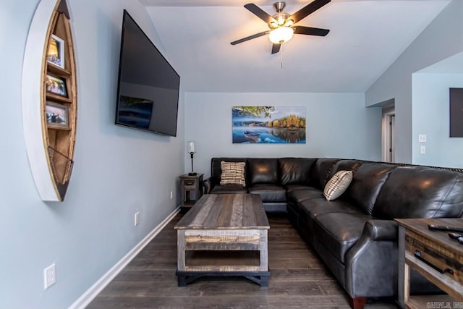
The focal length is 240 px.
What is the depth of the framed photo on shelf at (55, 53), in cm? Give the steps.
Edges: (55, 35), (55, 65)
Physical span ≈ 16.5 cm
Span in the image = 65 - 35 = 30 px
Depth = focal length · physical span / span in the image = 240 · 16.5 / 30 = 132.0 cm
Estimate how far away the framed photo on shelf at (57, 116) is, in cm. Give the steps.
Edges: (57, 103), (57, 127)
Physical span ≈ 13.5 cm
Span in the image = 127 - 103 = 24 px
Depth = focal length · physical span / span in the image = 240 · 13.5 / 24 = 135.0 cm
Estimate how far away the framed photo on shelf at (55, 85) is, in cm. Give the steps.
Edges: (46, 75), (67, 96)
Physical span ≈ 16.6 cm
Span in the image = √((67 - 46)² + (96 - 75)²) = 30 px
Depth = focal length · physical span / span in the image = 240 · 16.6 / 30 = 132.8 cm
